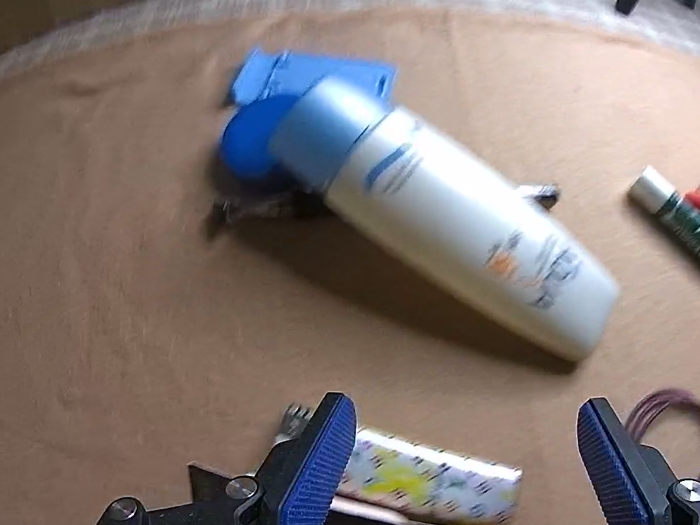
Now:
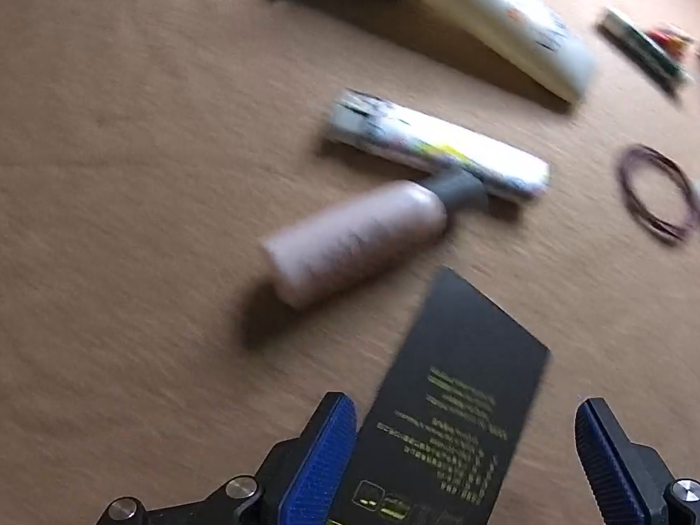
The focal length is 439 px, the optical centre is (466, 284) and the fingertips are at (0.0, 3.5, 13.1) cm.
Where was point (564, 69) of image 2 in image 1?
[565, 325]
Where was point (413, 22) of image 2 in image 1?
[377, 263]
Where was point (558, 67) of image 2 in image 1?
[558, 323]
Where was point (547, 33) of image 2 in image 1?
[542, 280]
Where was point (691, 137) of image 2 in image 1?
out of view
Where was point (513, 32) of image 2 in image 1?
[498, 289]
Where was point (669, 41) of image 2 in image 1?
out of view
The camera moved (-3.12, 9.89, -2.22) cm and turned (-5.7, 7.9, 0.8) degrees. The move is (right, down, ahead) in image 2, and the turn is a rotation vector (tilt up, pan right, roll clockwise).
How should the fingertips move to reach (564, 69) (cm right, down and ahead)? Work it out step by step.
In image 1: (565, 325)
Lens distortion: too large to triangulate
Depth by eye ≈ 18.2 cm
Right of the camera ≈ 4.5 cm
Down from the camera ≈ -10.0 cm
From the fingertips = (right, down, depth) - fingertips = (4.5, -10.0, 18.2) - (0.0, 3.5, 13.1) = (4.5, -13.5, 5.1) cm
Is that point where the fingertips would close? no
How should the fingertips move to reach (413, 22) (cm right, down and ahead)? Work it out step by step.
In image 1: (377, 263)
Lens distortion: too large to triangulate
Depth by eye ≈ 17.9 cm
Right of the camera ≈ -2.5 cm
Down from the camera ≈ -12.4 cm
From the fingertips = (right, down, depth) - fingertips = (-2.5, -12.4, 17.9) - (0.0, 3.5, 13.1) = (-2.5, -15.9, 4.8) cm
Is that point where the fingertips would close? no
